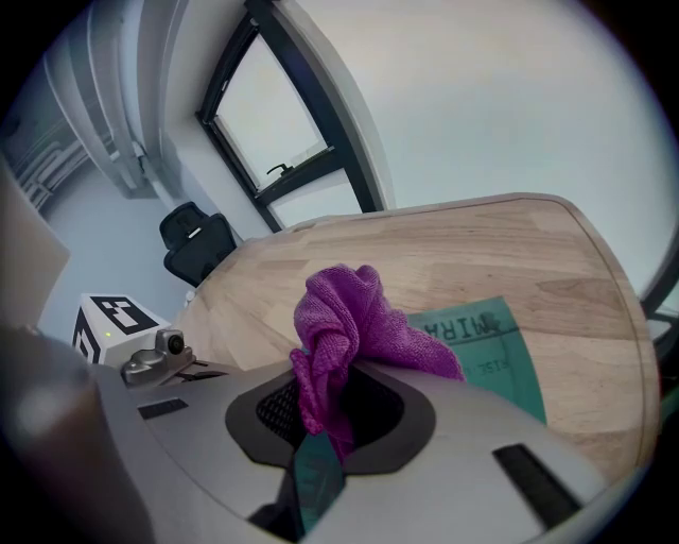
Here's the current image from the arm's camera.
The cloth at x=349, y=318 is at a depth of 92 millimetres.
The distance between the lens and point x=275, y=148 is 751 millimetres.
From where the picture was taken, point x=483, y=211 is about 207 millimetres away.
